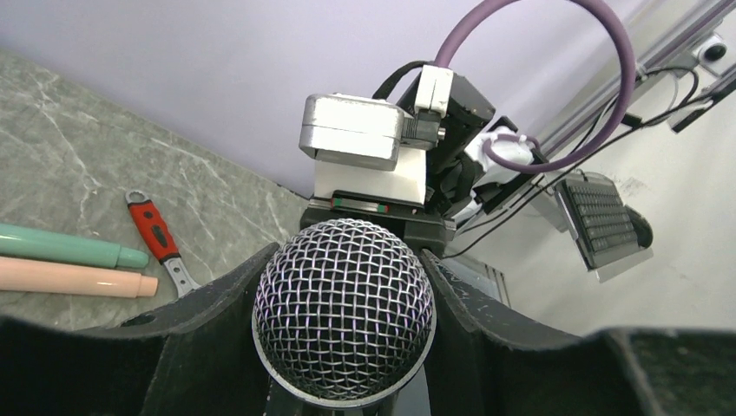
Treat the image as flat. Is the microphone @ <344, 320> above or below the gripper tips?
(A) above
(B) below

(B)

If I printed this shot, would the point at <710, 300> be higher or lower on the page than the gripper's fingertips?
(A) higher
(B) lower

(B)

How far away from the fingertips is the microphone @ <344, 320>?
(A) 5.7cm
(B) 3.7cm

(A)

